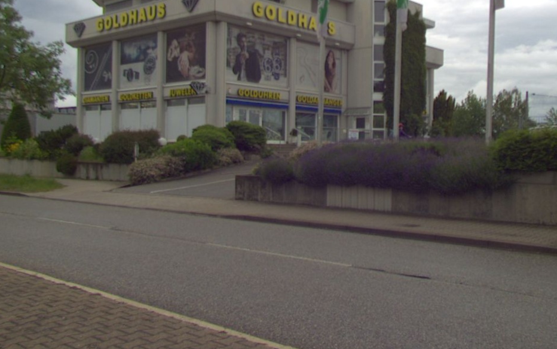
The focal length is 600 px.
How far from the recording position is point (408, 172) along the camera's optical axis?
13146mm

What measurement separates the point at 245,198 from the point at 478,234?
818 centimetres

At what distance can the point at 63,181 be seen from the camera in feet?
100.0

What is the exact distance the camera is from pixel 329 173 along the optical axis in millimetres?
14809

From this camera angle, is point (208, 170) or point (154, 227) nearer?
point (154, 227)

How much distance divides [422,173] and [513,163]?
1984 millimetres

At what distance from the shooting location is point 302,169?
50.2 feet

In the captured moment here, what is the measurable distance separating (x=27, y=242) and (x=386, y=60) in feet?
117

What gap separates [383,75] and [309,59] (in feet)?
23.8

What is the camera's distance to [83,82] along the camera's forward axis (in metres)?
45.4

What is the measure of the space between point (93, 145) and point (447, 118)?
2570 centimetres

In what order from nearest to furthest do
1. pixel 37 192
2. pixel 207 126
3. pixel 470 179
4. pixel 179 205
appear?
pixel 470 179, pixel 179 205, pixel 37 192, pixel 207 126

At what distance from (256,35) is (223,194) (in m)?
20.2

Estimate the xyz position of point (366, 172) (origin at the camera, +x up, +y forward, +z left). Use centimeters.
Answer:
(5, 1401, -210)

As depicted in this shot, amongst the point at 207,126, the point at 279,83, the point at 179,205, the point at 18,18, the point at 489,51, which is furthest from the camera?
the point at 279,83

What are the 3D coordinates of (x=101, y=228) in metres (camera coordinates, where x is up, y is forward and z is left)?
(-1.02, 12.16, 3.49)

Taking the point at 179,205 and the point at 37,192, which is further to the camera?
the point at 37,192

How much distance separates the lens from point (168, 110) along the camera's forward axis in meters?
38.4

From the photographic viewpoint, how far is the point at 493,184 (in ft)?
39.1

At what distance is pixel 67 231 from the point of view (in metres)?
11.3

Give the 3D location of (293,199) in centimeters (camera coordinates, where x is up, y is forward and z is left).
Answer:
(-64, 1602, -41)

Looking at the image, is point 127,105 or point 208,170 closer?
point 208,170

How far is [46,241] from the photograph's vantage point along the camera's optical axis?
995 cm
